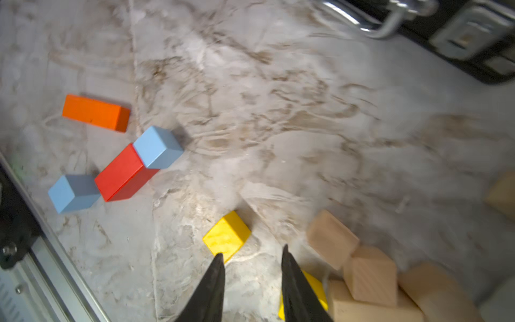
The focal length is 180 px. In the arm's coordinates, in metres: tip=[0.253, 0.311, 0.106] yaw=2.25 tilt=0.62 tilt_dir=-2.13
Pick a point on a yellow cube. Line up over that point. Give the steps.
Yellow cube: at (224, 239)
Where the gripper would land: (274, 225)
Error right in the image ≈ -0.041 m
Error up in the image ≈ -0.007 m
Image right, in the arm's axes = (cos(yaw), sin(yaw)) = (cos(2.25), sin(2.25)) = (-0.628, 0.778)
Image up, in the arm's axes = (-sin(yaw), cos(yaw)) = (-0.778, -0.628)
Move = error right × image right + error up × image up = -0.041 × (-0.628, 0.778) + (-0.007) × (-0.778, -0.628) = (0.031, -0.028) m
New position = tip + move = (0.253, 0.311) + (0.031, -0.028) = (0.284, 0.283) m
Length of the move = √(0.031² + (-0.028)²) = 0.042 m
Already lined up (within 0.02 m)? 0.042 ≥ 0.02, so no
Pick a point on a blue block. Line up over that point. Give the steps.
Blue block: at (74, 193)
Where the gripper would land: (274, 225)
Error right in the image ≈ -0.218 m
Error up in the image ≈ 0.027 m
Image right, in the arm's axes = (cos(yaw), sin(yaw)) = (cos(2.25), sin(2.25)) = (-0.628, 0.778)
Image up, in the arm's axes = (-sin(yaw), cos(yaw)) = (-0.778, -0.628)
Move = error right × image right + error up × image up = -0.218 × (-0.628, 0.778) + 0.027 × (-0.778, -0.628) = (0.116, -0.187) m
New position = tip + move = (0.253, 0.311) + (0.116, -0.187) = (0.369, 0.124) m
Length of the move = √(0.116² + (-0.187)²) = 0.220 m
Already lined up (within 0.02 m)? 0.220 ≥ 0.02, so no
